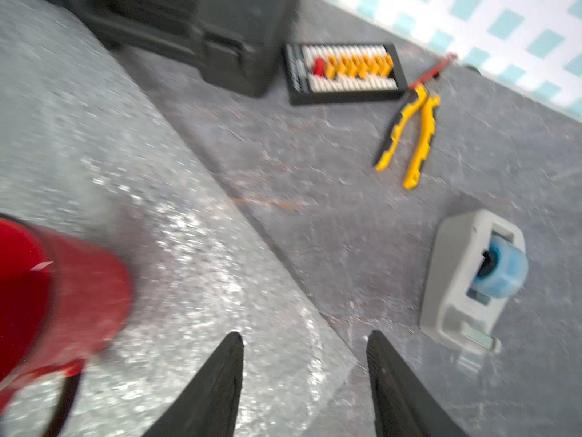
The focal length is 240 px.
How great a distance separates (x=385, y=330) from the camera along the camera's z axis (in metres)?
0.231

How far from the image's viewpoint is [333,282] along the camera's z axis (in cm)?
23.9

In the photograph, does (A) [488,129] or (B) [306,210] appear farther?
(A) [488,129]

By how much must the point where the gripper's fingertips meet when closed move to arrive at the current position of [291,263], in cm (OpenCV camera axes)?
(-0.5, -0.8, 14.4)

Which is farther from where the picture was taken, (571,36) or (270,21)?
(571,36)

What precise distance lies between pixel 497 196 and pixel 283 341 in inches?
11.78

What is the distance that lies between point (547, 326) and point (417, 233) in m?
0.164

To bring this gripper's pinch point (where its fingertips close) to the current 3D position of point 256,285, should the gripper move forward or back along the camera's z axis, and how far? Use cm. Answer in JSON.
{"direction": "forward", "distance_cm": 13.4}

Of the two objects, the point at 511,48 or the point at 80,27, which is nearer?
the point at 80,27

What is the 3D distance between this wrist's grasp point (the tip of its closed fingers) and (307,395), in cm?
14.6

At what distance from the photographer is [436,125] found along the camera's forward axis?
30.8 centimetres

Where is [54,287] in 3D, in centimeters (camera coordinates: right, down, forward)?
(-12.4, 3.4, 13.7)

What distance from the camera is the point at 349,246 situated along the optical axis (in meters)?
0.251

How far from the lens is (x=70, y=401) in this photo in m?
0.179

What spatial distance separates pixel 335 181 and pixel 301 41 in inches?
7.30

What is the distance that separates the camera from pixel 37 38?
10.97 inches

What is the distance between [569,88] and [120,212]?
2.003 ft

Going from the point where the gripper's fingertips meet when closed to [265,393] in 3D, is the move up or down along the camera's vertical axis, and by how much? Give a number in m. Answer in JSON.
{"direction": "down", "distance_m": 0.087}

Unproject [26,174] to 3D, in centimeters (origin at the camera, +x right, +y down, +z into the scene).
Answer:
(-24.1, -3.7, 23.9)

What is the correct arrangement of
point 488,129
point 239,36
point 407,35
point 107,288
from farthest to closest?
point 407,35 → point 488,129 → point 239,36 → point 107,288

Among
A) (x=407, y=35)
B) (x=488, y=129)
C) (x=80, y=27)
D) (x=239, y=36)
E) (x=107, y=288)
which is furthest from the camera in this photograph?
(x=407, y=35)

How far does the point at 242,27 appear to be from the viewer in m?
0.220

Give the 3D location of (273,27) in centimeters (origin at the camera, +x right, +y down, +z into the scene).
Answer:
(-1.6, -16.8, 22.7)

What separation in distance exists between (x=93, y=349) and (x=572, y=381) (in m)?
0.433

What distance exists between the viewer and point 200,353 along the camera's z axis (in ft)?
0.690

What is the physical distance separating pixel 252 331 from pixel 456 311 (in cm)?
18.2

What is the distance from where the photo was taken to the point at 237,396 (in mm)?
92
